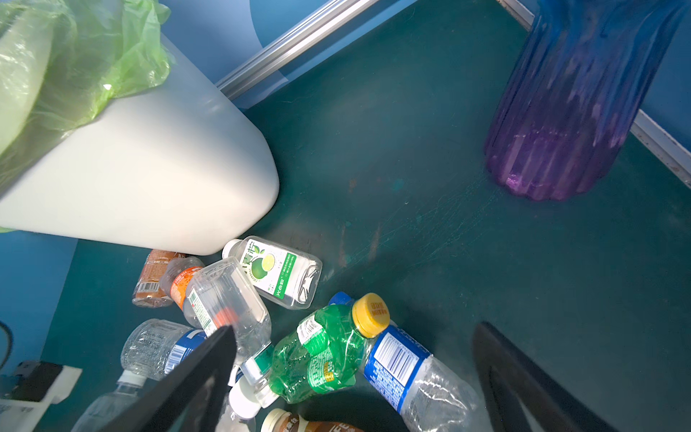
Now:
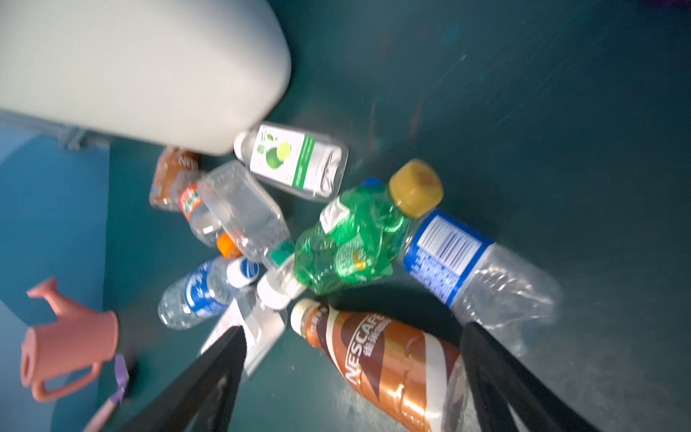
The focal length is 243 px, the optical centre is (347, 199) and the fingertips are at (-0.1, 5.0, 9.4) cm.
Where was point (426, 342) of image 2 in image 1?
out of view
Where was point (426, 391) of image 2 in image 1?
out of view
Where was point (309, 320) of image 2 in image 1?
[279, 431]
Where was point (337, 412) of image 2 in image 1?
out of view
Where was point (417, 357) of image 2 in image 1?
out of view
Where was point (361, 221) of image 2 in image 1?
[331, 336]
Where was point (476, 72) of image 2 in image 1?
[415, 215]
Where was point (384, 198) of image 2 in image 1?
[348, 320]
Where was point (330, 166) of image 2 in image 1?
[307, 277]
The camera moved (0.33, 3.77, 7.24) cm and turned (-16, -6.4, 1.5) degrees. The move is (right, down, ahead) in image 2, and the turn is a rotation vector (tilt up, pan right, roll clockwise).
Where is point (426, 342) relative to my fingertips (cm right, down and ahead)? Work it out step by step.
Same point in image 1: out of view, so can't triangulate
Estimated depth ≈ 17.4 cm
Right of the camera ≈ 5.6 cm
Down from the camera ≈ 9.6 cm
Offset = (right, down, depth) − fingertips = (5.6, 9.6, 17.4) − (-0.1, 5.0, 9.4) = (5.7, 4.6, 8.0) cm
Would closing now pinch that exact spot? no
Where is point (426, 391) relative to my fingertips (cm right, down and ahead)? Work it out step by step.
Same point in image 1: out of view, so can't triangulate
Estimated depth ≈ 15.0 cm
Right of the camera ≈ 4.9 cm
Down from the camera ≈ 11.1 cm
Offset = (right, down, depth) − fingertips = (4.9, 11.1, 15.0) − (-0.1, 5.0, 9.4) = (5.0, 6.1, 5.6) cm
Would closing now pinch that exact spot? no
